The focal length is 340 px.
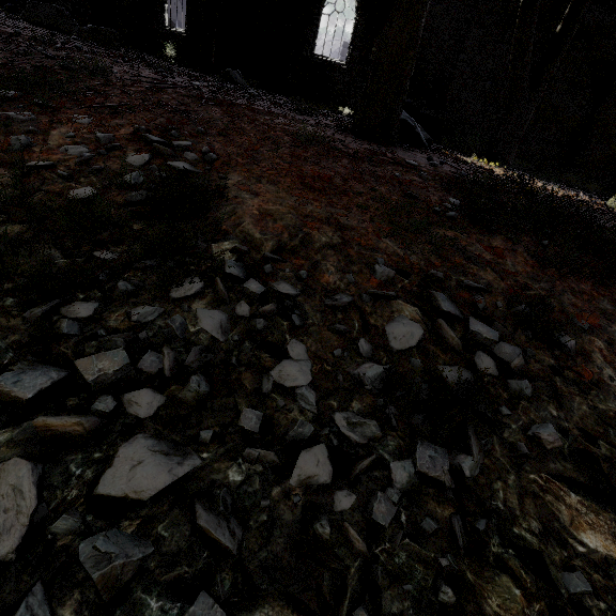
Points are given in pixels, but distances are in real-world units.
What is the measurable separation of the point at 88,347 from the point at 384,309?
134 centimetres

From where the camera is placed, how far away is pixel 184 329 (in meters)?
1.44

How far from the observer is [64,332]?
1294 mm

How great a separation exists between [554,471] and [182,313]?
1.61 metres

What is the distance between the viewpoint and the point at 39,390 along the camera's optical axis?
1.09 m

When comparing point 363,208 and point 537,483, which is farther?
point 363,208

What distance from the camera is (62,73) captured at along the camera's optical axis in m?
3.19

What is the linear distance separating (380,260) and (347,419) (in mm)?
1072

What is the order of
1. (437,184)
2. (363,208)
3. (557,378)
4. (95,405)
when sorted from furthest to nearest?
(437,184) → (363,208) → (557,378) → (95,405)

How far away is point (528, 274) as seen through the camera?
2.29 meters

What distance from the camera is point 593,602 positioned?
3.53ft

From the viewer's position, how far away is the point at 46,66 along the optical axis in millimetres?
3329

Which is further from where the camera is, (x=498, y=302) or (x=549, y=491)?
(x=498, y=302)

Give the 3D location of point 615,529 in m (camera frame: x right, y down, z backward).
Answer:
(1.06, 0.76, -1.24)

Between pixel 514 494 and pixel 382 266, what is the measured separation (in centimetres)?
119

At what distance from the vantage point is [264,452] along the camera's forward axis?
1.14 meters

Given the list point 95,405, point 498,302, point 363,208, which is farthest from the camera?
point 363,208

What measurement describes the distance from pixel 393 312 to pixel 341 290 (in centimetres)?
29

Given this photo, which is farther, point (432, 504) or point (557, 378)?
point (557, 378)

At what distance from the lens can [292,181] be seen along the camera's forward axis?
2554 mm

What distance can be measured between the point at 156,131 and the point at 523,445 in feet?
10.5

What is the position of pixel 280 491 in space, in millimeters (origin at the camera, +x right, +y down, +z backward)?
(-87, 578, -1097)

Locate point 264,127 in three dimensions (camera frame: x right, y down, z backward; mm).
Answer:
(-430, -1789, -3324)
